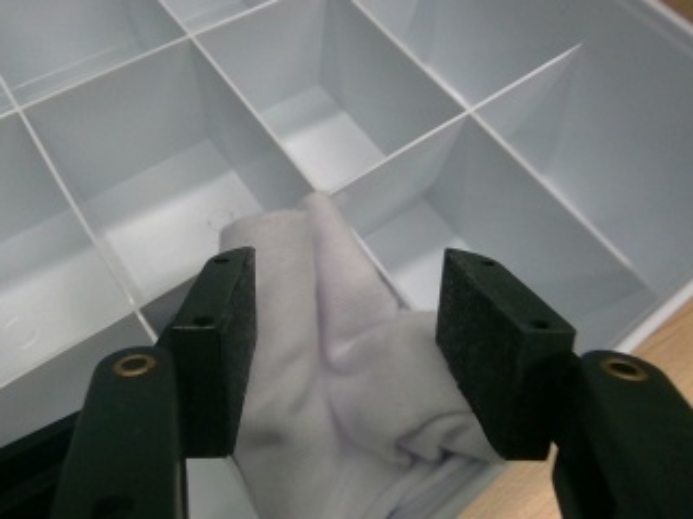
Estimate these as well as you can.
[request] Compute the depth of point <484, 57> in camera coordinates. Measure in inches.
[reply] Roughly 8.5 in from the viewpoint.
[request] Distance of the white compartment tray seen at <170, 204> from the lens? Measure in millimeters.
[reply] About 189 mm.
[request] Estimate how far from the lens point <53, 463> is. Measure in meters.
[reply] Its depth is about 0.059 m.
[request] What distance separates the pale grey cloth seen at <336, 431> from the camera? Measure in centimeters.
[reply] 11.4 cm or so.
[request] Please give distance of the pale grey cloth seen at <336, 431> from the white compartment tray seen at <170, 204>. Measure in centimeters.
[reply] About 12.3 cm.
